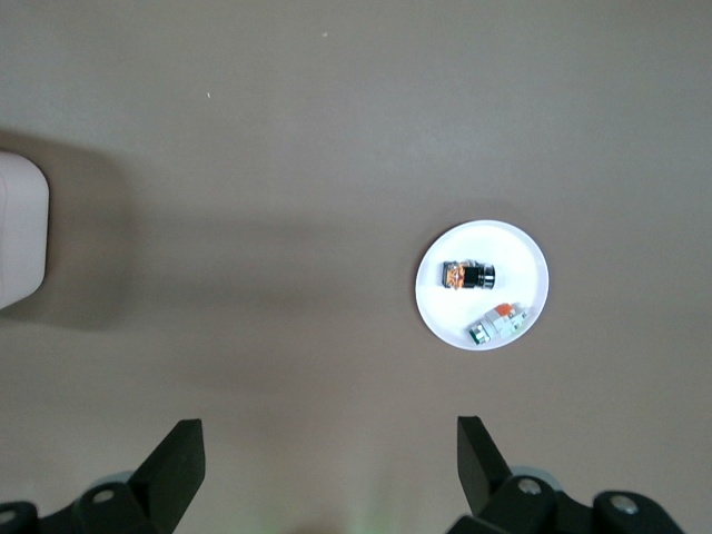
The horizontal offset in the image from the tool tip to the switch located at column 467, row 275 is 16 centimeters right.
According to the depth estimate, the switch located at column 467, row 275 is 58 centimeters from the camera.
